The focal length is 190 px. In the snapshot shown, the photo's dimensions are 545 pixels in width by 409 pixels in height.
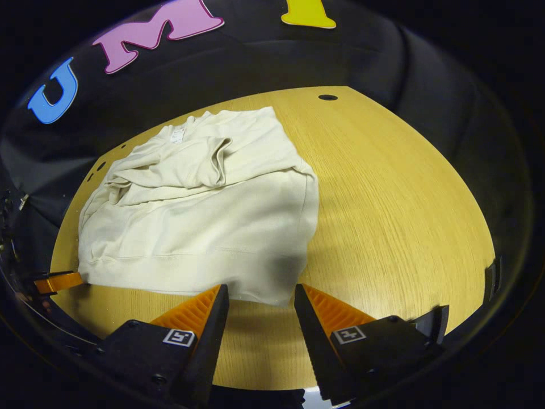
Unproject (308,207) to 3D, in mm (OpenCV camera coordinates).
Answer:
(43, 4, 212)

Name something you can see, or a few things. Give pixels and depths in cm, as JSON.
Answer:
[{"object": "table", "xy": [399, 216], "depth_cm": 18.8}]

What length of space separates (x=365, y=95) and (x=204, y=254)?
75.8 cm

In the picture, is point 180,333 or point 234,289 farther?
point 234,289

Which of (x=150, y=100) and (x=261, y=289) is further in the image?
(x=150, y=100)

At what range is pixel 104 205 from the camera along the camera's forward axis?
0.285 m

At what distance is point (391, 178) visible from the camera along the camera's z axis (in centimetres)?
22.5

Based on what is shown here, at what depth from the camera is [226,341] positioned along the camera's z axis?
0.427 feet

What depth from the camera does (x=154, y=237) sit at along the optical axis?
0.208m

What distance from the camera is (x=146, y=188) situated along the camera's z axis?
288mm

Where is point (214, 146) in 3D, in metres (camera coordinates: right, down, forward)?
(-0.090, -0.104, 0.263)

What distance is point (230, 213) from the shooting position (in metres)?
0.222

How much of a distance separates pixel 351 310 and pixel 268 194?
178 millimetres

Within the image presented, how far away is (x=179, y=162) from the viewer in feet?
0.884

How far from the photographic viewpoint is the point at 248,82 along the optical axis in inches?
18.10

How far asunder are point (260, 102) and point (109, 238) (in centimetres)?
53.9

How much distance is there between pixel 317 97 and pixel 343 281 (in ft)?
1.729

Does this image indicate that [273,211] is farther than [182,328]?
Yes
